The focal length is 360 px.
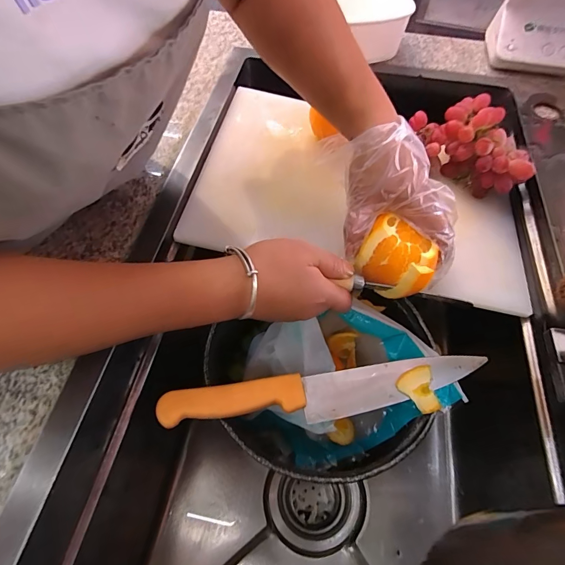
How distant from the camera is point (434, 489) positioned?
0.41 metres

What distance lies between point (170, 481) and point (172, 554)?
73 millimetres

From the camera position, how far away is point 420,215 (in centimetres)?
29.9

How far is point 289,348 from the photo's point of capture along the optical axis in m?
0.39

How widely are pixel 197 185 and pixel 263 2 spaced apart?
17.2cm

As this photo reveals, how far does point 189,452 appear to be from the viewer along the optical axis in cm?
42.7

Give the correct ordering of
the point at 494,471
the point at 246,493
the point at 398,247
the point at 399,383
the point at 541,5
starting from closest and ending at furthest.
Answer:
1. the point at 398,247
2. the point at 399,383
3. the point at 494,471
4. the point at 246,493
5. the point at 541,5

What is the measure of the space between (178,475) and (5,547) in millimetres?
218

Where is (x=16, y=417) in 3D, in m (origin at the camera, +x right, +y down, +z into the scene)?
(-0.184, 0.094, 0.249)

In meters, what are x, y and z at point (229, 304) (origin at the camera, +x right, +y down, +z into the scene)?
(-0.038, 0.017, 0.262)

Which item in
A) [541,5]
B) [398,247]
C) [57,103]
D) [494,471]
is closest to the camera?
[57,103]

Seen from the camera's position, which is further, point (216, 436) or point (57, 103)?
point (216, 436)

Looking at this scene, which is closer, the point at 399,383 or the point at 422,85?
the point at 399,383

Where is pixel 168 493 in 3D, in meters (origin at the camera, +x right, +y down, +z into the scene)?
(-0.128, 0.238, 0.396)

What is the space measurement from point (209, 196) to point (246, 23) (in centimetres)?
16.1

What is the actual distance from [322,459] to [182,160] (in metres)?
0.35

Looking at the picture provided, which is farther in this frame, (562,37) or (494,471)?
(562,37)

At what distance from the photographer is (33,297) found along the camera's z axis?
0.22 metres

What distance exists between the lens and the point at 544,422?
0.980ft

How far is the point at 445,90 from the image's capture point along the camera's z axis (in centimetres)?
48.8

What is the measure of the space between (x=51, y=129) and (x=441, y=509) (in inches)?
19.45

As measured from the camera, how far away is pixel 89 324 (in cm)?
23.5

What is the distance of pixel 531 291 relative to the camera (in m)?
0.36
